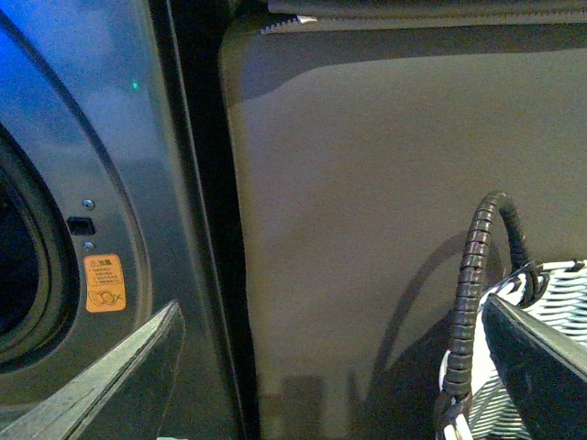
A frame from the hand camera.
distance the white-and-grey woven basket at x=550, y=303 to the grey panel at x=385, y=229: 0.15m
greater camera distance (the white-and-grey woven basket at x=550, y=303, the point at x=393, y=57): the white-and-grey woven basket at x=550, y=303
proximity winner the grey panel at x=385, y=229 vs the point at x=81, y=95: the point at x=81, y=95
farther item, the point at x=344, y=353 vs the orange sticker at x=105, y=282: the point at x=344, y=353
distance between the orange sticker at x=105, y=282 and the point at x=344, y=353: 0.23m
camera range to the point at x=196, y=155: 0.27m
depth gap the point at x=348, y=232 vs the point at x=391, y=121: 0.05m
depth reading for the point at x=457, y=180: 0.26m
